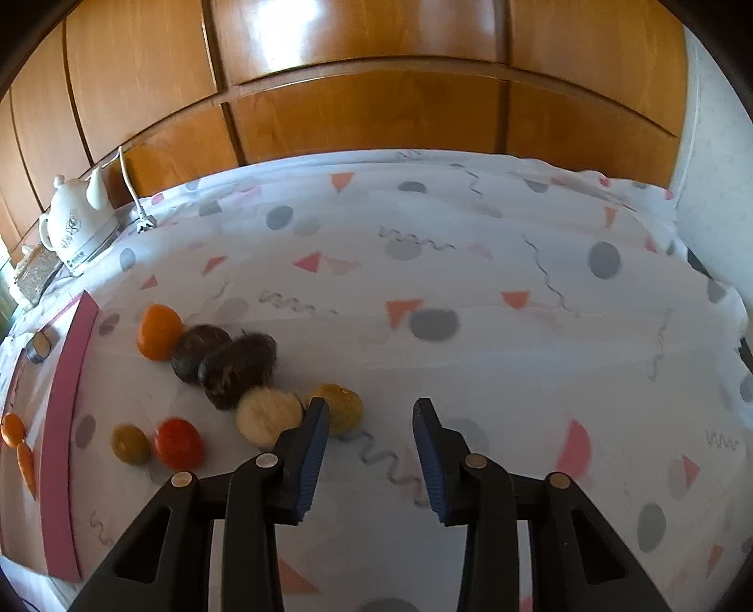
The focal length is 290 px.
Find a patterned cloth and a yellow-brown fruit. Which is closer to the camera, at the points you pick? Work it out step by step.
Patterned cloth: pixel (471, 283), depth ≈ 20.3 cm
Yellow-brown fruit: pixel (341, 407), depth ≈ 12.8 cm
Compare the depths: 12.8 < 20.3
Closer to the camera: yellow-brown fruit
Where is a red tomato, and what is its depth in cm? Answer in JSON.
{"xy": [179, 444], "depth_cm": 11.6}
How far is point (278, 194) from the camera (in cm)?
27.7
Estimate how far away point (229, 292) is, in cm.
22.1
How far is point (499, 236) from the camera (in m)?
0.216
